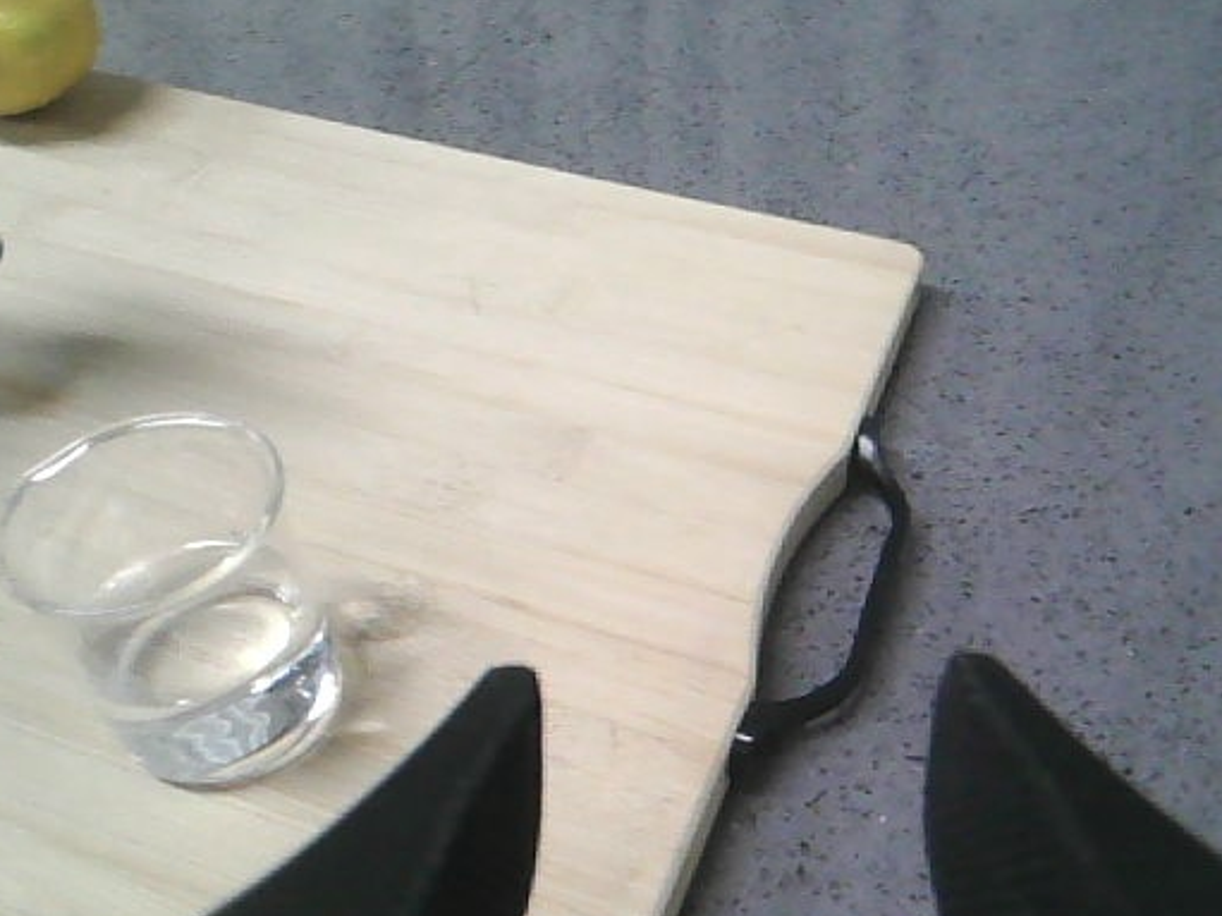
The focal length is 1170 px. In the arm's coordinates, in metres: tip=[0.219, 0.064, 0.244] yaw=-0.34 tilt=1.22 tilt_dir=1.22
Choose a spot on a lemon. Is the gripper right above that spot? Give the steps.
Lemon: pixel (39, 29)
Going straight down, the gripper lands: below the picture
Gap right in the picture ≈ -0.227 m
Gap up in the picture ≈ 0.316 m
Picture right, in the arm's axes = (cos(yaw), sin(yaw)) = (cos(-0.34), sin(-0.34)) = (0.943, -0.333)
Picture up, in the arm's axes = (-sin(yaw), cos(yaw)) = (0.333, 0.943)
Move = gap right × picture right + gap up × picture up = -0.227 × (0.943, -0.333) + 0.316 × (0.333, 0.943) = (-0.109, 0.374) m
New position = tip + move = (0.219, 0.064) + (-0.109, 0.374) = (0.110, 0.438) m
Length of the move = √((-0.109)² + 0.374²) = 0.390 m
Lined up (within 0.02 m)? 0.390 ≥ 0.02, so no
